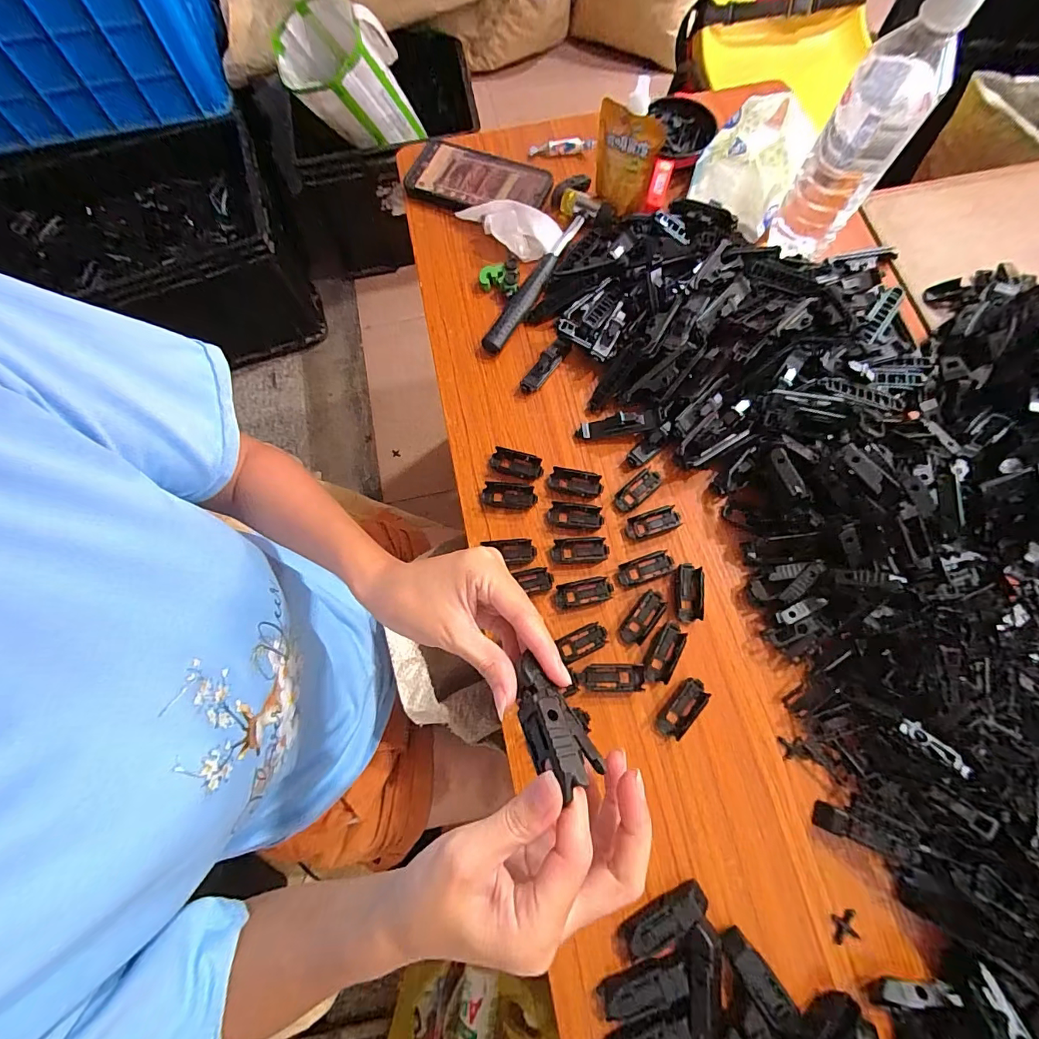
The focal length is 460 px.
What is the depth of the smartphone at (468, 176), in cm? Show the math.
Opposite edges: (411, 166), (545, 203)
Physical size across the line of sight ≈ 16.0 cm
Size in the image = √((545 - 411)² + (203 - 166)²) = 139 px
Depth = focal length · physical size / size in the image = 460 · 16.0 / 139 = 52.9 cm
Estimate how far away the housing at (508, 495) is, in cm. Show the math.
Opposite edges: (480, 494), (537, 501)
Physical size across the line of sight ≈ 5.3 cm
Size in the image = √((537 - 480)² + (501 - 494)²) = 57 px
Depth = focal length · physical size / size in the image = 460 · 5.3 / 57 = 42.8 cm
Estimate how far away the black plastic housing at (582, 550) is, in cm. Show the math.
Opposite edges: (549, 551), (609, 550)
Physical size across the line of sight ≈ 5.3 cm
Size in the image = √((609 - 549)² + (551 - 550)²) = 60 px
Depth = focal length · physical size / size in the image = 460 · 5.3 / 60 = 40.6 cm
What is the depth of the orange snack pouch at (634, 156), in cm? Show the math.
Opposite edges: (647, 114), (615, 212)
Physical size across the line of sight ≈ 10.8 cm
Size in the image = √((647 - 615)² + (212 - 114)²) = 103 px
Depth = focal length · physical size / size in the image = 460 · 10.8 / 103 = 48.2 cm
